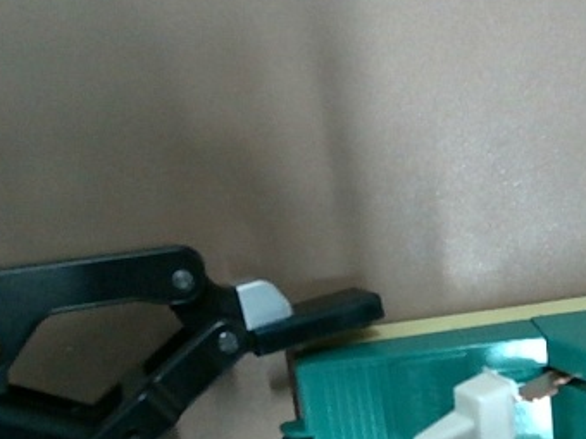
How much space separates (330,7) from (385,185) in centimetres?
5.4

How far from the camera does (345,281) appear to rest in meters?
0.207

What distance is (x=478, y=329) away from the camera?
0.616 ft

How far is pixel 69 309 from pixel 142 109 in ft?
0.221

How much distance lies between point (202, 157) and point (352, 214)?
0.048 m

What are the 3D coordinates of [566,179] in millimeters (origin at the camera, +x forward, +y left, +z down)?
(198, -84, -13)

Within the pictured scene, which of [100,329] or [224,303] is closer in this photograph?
[224,303]

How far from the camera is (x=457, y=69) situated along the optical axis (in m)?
0.197

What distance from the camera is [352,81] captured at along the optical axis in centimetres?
20.0

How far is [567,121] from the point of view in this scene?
19.6 cm

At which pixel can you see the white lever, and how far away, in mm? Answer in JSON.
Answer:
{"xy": [466, 431], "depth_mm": 155}

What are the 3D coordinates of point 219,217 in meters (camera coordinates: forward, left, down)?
(0.208, 0.022, 0.000)

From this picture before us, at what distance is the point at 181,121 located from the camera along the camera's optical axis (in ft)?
0.675

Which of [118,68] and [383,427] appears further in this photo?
[118,68]

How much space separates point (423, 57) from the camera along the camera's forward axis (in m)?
0.198

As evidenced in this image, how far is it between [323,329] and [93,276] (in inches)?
2.38

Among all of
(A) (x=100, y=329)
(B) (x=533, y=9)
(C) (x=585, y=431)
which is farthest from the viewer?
(A) (x=100, y=329)

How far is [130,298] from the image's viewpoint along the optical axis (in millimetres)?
169
